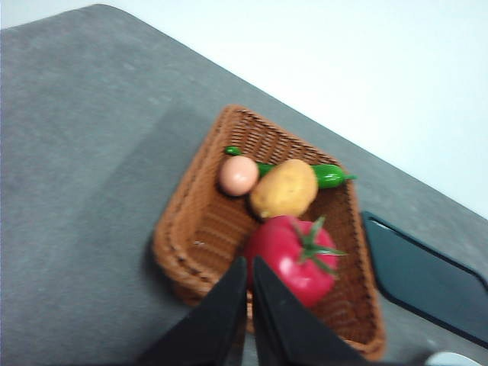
If the green pepper at <328, 175> were exchanged with the pale pink fruit at <238, 175>, would the green pepper at <328, 175> have to travel rightward in the camera's view? No.
Suppose the camera were aimed squarely at the green pepper at <328, 175>. Which way, left or right, should it pan to center the pale pink fruit at <238, 175>? Left.
